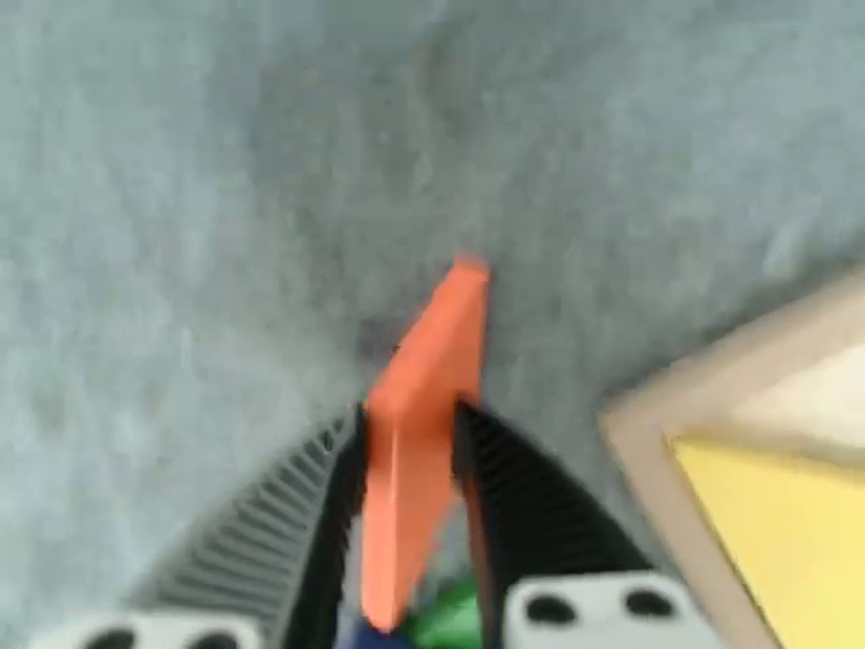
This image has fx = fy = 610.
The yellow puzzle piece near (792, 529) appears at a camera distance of 129 mm.
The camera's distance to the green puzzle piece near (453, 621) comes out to 137 mm.
